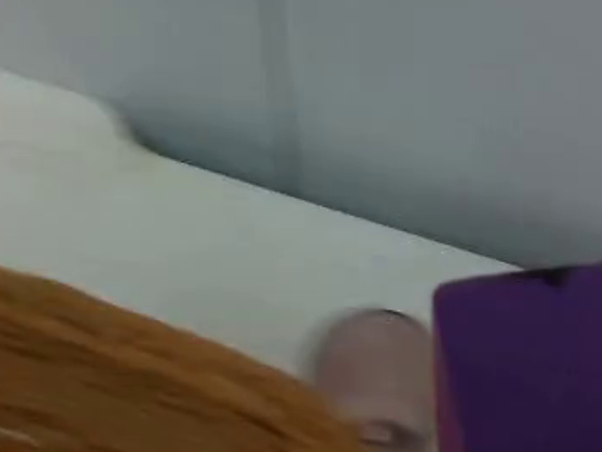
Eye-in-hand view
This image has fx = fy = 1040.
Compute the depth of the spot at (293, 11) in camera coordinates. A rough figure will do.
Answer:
59 cm
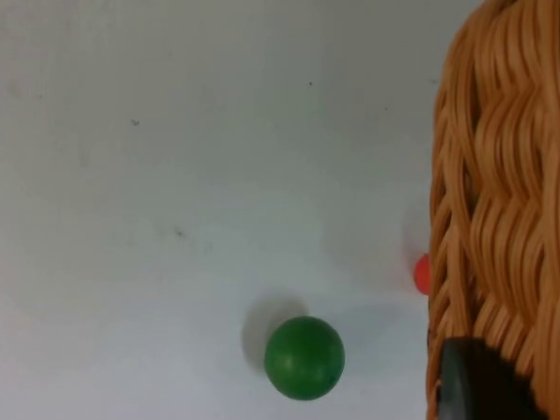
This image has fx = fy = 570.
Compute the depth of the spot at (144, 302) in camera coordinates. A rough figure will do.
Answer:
29 cm
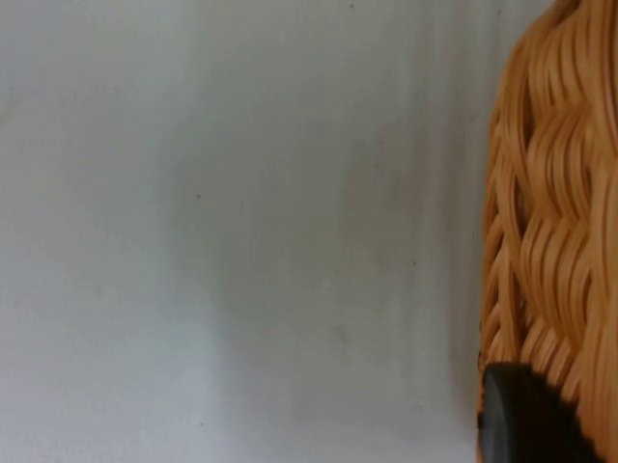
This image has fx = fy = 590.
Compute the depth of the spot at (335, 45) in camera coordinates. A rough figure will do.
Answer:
15 cm
